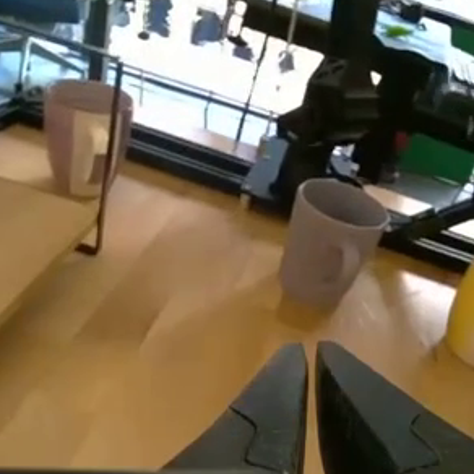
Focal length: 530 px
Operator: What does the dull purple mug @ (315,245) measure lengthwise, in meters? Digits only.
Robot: 0.124
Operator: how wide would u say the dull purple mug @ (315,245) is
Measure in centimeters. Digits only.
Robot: 7.6
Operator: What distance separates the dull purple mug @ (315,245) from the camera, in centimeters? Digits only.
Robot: 46.9
